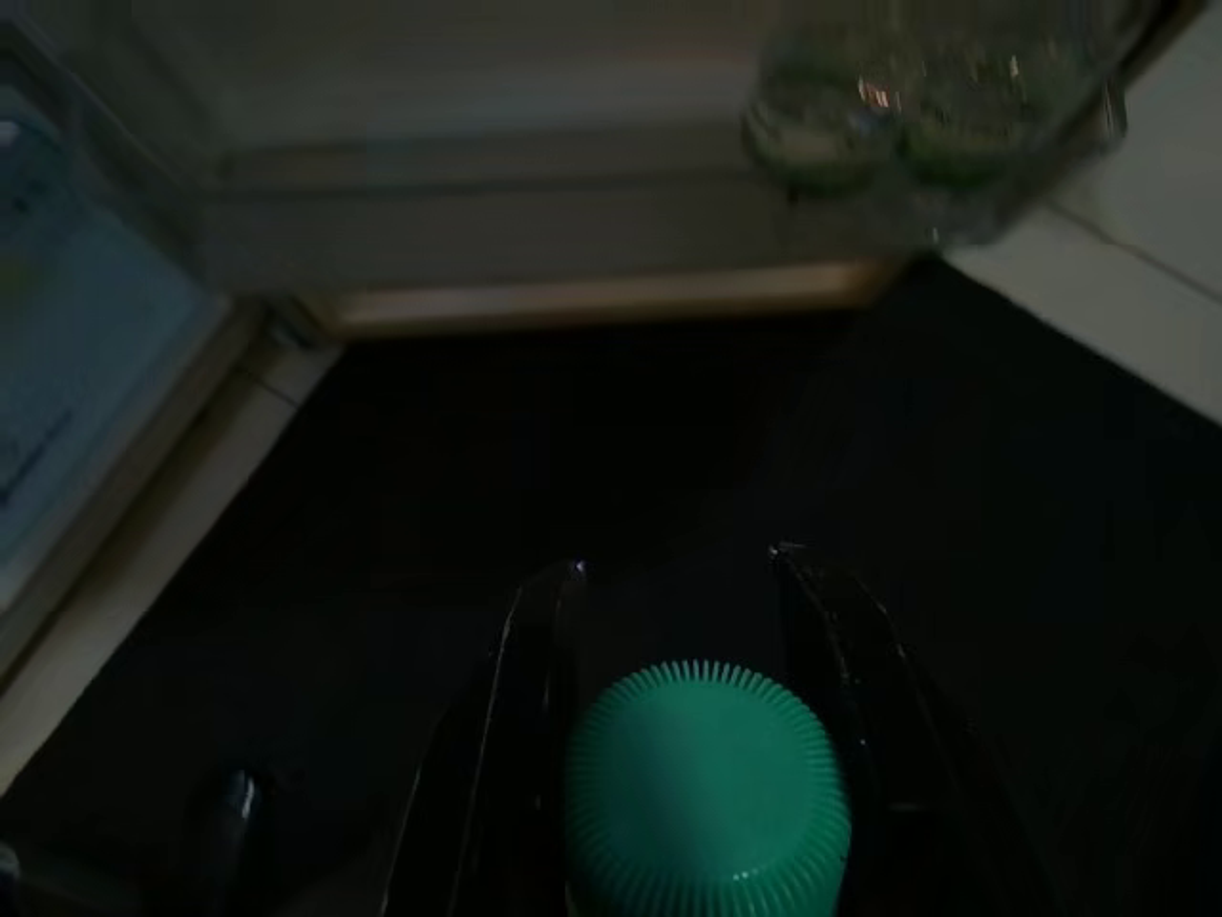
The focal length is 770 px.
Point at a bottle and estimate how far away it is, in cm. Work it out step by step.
Location: (705, 782)
Endpoints: (566, 788), (844, 788)
Apparent size = 844 - 566 = 278 px
Actual size: about 2.6 cm
Distance from the camera = focal length * actual size / apparent size = 770 * 2.6 / 278 = 7.2 cm
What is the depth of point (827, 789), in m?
0.070
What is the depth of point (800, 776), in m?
0.070
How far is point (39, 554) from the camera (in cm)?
57.5
